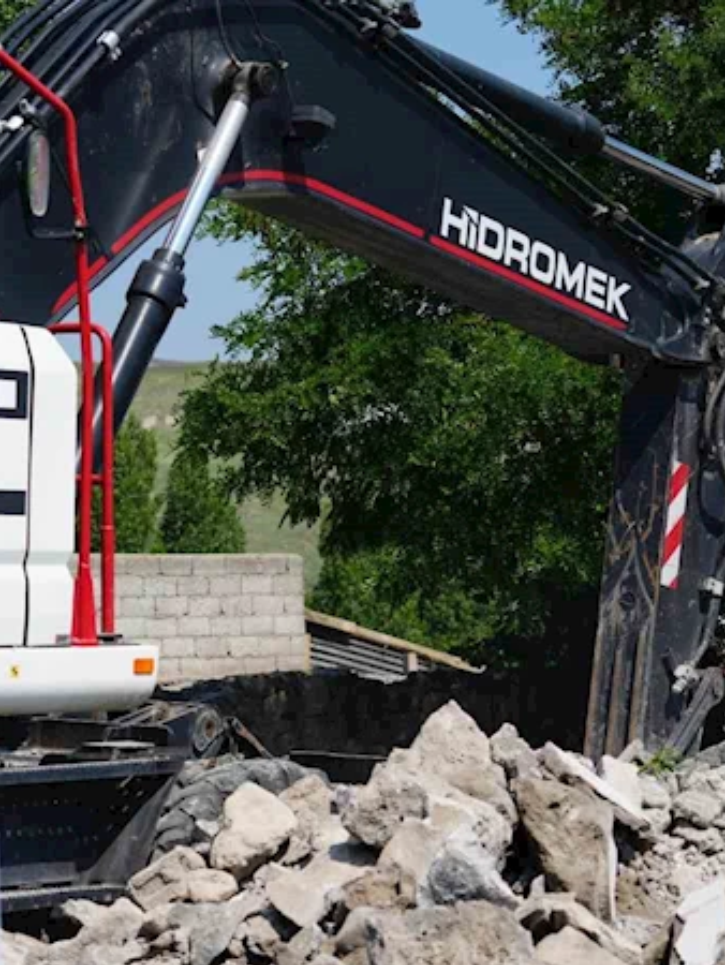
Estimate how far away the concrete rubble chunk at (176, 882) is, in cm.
771.9
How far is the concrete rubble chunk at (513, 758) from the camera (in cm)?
825.8
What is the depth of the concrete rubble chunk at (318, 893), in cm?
738.7
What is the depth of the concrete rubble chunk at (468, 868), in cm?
664.1
